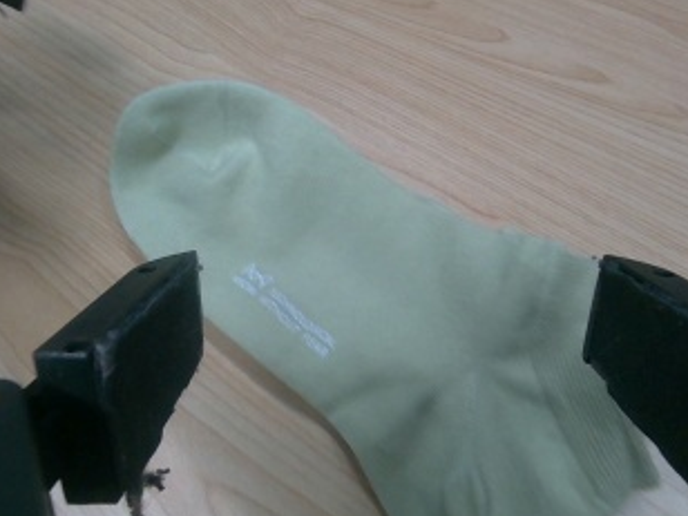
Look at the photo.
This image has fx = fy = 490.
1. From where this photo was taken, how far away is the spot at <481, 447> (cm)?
Around 14.0 cm
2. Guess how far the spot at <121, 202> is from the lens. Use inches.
Around 7.3 in
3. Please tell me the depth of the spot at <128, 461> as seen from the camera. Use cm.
Around 6.7 cm
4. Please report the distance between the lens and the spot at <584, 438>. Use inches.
Around 5.4 in
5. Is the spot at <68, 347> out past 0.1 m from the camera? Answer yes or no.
No
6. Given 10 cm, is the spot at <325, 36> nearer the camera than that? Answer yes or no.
No
